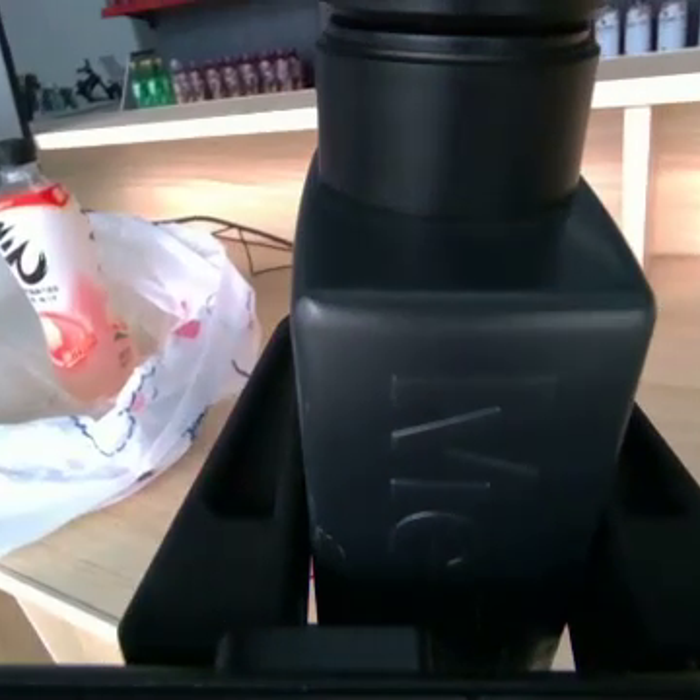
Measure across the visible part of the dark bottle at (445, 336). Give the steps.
True size ≈ 3.5 cm
Edge pixels: (294, 336), (650, 336)
Apparent size = 650 − 294 = 356 px
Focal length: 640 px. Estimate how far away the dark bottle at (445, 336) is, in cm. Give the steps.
Depth = focal length × true size ÷ apparent size = 640 × 3.5 ÷ 356 = 6.3 cm
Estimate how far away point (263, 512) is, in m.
0.08
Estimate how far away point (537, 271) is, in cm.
6.3
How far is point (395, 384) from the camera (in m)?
0.06
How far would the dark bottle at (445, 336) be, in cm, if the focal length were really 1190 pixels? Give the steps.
Depth = focal length × true size ÷ apparent size = 1190 × 3.5 ÷ 356 = 11.7 cm
